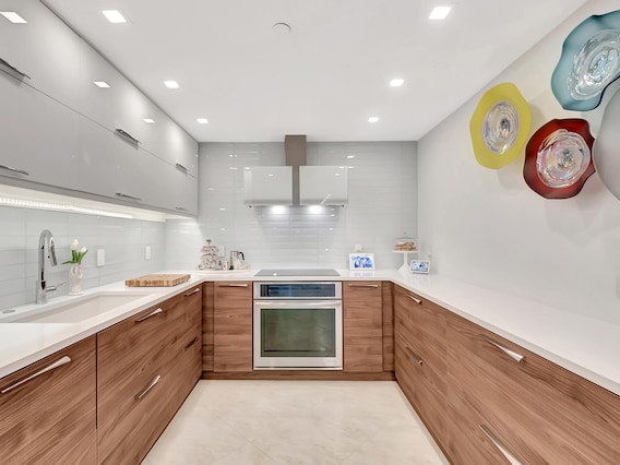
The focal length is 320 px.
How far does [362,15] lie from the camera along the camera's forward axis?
1511 mm

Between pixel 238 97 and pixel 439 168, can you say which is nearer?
pixel 238 97

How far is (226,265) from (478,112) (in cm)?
257

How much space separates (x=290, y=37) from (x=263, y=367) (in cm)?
251

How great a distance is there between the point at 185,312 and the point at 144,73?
166 cm

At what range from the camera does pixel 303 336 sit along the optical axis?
9.26 feet

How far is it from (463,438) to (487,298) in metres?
0.74

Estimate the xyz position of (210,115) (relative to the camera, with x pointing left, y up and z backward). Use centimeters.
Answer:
(86, 100, -268)

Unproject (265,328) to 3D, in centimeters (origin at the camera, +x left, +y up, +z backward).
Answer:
(40, -85, -281)

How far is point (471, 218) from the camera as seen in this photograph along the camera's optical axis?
2432mm

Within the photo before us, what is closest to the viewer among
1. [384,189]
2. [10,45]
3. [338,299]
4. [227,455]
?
[10,45]

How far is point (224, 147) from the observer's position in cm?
348

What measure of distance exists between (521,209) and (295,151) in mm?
2046

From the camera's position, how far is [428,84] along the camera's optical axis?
2.21 metres

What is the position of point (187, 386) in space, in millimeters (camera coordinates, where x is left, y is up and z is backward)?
(957, -1200, -2431)

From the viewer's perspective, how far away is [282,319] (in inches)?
111

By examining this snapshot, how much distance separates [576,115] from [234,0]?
1.64 m

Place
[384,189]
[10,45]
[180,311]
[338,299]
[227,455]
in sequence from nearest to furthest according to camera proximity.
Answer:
[10,45] < [227,455] < [180,311] < [338,299] < [384,189]

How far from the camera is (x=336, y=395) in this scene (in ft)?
8.40

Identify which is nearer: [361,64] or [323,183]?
[361,64]

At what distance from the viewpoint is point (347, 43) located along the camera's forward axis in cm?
172

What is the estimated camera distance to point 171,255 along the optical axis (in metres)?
3.44
